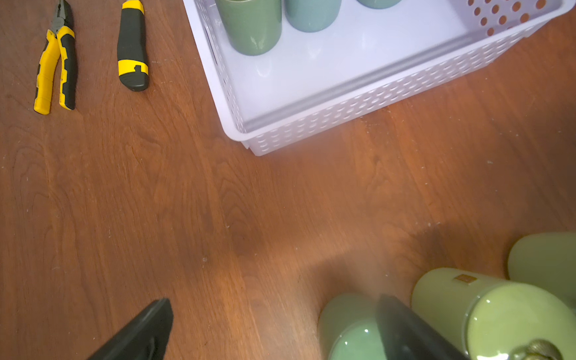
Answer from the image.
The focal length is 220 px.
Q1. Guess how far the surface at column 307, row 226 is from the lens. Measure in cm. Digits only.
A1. 26.7

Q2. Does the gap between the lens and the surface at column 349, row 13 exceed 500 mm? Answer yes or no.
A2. no

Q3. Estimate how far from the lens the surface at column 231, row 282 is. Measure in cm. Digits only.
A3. 25.9

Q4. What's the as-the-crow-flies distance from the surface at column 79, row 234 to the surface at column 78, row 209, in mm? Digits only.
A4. 32

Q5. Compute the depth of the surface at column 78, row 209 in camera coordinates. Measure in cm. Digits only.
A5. 28.1

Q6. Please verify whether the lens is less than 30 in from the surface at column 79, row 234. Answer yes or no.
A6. yes

